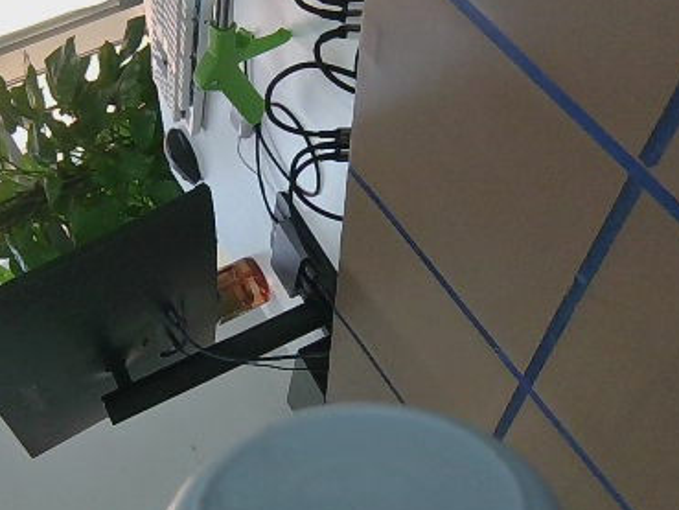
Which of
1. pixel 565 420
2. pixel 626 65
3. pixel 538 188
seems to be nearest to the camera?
pixel 626 65

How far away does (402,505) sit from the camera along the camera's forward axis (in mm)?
119

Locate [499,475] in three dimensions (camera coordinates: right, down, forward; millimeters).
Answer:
(23, 32, 123)

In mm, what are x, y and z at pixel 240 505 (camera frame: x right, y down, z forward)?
(-14, 36, 120)

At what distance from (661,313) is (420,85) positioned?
0.218 metres

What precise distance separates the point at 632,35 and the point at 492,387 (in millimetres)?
348

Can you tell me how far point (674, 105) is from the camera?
396 millimetres

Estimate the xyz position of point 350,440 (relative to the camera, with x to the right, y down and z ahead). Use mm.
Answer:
(2, 29, 132)

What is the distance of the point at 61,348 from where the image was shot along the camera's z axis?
39.12 inches

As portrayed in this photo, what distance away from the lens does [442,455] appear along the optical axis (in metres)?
0.128

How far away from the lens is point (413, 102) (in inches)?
23.53

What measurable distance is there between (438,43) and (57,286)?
528 millimetres

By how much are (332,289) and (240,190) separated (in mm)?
302

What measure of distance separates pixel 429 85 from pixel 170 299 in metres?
0.576

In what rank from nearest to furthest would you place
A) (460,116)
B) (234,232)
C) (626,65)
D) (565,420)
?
(626,65)
(460,116)
(565,420)
(234,232)

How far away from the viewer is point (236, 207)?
138.7 centimetres

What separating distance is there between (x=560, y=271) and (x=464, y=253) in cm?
10.5

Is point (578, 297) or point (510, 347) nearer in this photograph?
point (578, 297)

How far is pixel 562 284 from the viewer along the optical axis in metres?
0.534

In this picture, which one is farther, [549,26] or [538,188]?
[538,188]

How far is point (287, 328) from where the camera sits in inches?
44.74

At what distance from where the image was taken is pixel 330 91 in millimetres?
864

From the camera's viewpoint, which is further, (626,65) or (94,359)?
(94,359)
